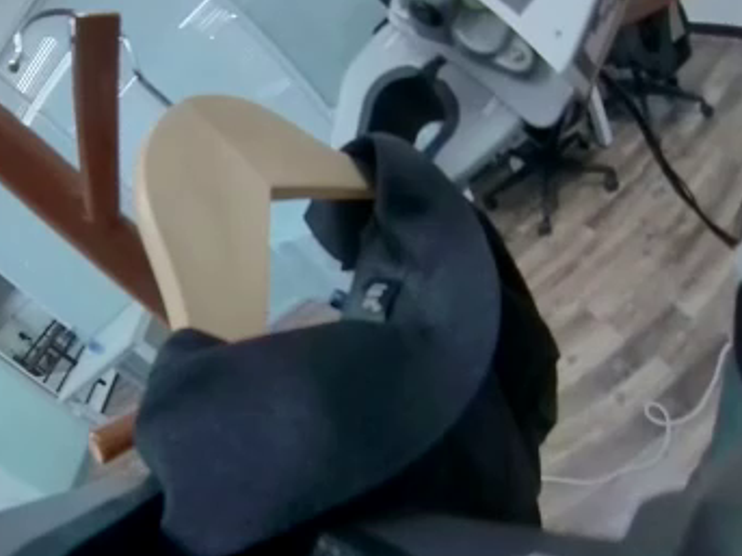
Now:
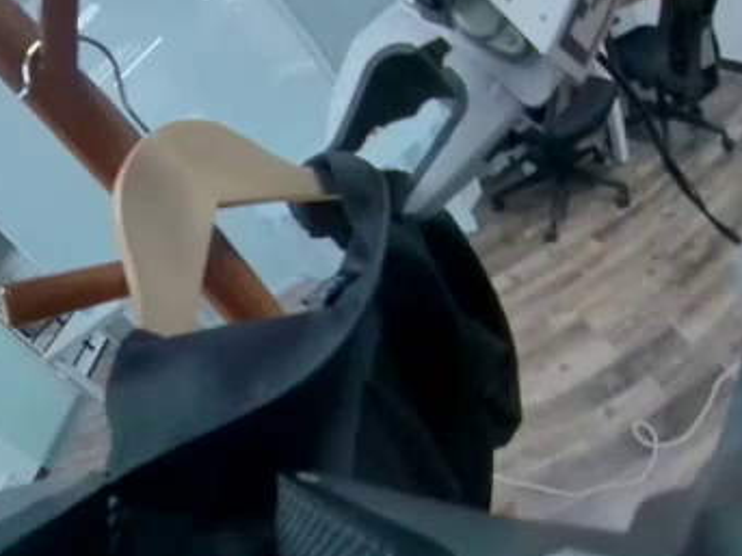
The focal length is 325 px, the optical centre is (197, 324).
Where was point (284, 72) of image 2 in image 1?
[265, 97]
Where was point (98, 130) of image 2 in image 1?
[138, 264]
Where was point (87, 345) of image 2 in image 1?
[100, 381]
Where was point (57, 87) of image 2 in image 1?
[97, 230]
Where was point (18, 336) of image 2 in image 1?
[30, 378]
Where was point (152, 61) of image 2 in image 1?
[136, 100]
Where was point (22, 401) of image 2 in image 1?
[39, 442]
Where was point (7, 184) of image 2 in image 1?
[6, 231]
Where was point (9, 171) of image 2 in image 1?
[7, 218]
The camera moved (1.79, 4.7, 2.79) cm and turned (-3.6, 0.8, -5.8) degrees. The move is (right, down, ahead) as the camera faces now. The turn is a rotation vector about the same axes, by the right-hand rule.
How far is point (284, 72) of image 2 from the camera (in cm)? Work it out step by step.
Match in image 1: (265, 97)
Lens distortion: too large to triangulate
Estimated depth ~ 138.0 cm
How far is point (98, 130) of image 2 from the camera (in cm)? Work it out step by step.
Match in image 1: (138, 264)
Lens distortion: too large to triangulate
Estimated depth ~ 13.9 cm
